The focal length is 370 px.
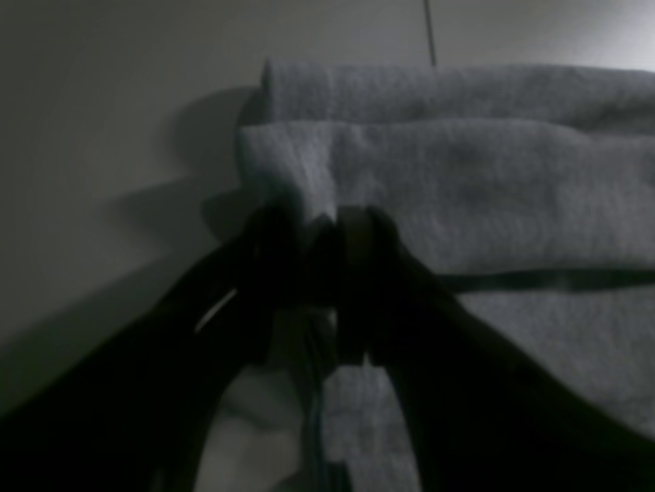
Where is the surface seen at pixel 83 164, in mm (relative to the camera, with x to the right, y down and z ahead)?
(-72, -24, 107)

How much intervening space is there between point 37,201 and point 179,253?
42 mm

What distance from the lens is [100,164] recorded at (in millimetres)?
108

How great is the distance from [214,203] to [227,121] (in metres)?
0.027

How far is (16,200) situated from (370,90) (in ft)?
0.362

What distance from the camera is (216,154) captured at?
4.57 inches

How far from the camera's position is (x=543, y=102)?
0.138m

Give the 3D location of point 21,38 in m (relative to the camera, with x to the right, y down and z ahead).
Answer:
(-0.091, -0.062, 0.107)

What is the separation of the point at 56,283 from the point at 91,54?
0.070 metres

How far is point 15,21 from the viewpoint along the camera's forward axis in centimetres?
10.7

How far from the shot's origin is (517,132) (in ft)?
0.402

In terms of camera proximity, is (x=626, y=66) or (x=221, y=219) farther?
(x=626, y=66)

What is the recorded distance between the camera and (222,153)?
11.7 centimetres

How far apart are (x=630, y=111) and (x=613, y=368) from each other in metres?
0.099

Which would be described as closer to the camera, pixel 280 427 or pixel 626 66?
pixel 280 427

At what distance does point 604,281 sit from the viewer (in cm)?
14.2

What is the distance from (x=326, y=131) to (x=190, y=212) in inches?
1.91

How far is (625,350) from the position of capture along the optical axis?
142 mm

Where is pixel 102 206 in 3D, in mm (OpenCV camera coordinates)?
(-66, -12, 107)

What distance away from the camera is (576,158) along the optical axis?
0.409 ft
